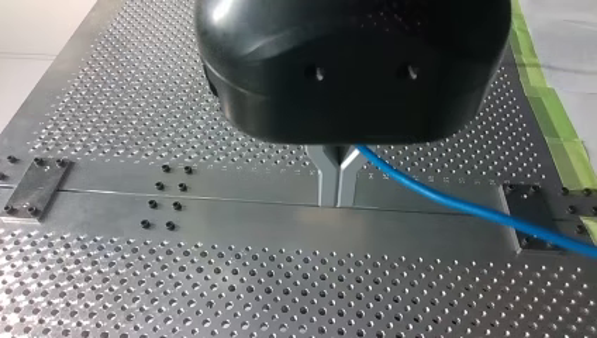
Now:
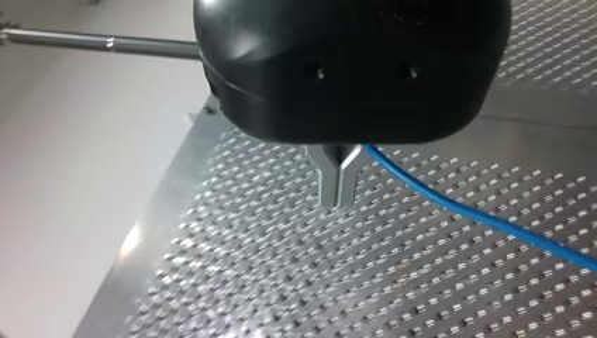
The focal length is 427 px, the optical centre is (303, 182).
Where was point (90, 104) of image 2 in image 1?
out of view
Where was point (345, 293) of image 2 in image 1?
out of view
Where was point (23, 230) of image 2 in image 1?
out of view
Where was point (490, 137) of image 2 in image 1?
[233, 219]
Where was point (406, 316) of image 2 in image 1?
out of view
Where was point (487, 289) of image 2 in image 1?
out of view
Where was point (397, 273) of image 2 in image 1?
out of view
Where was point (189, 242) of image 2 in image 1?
out of view
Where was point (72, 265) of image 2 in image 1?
out of view
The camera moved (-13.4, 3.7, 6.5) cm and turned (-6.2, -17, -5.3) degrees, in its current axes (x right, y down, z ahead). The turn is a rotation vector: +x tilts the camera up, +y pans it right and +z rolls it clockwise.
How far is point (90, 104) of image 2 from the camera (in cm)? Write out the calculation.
Same point in image 1: out of view, so can't triangulate
Depth by eye ≈ 64.7 cm
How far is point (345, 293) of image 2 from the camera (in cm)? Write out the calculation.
Same point in image 1: out of view, so can't triangulate
Depth by eye ≈ 39.7 cm
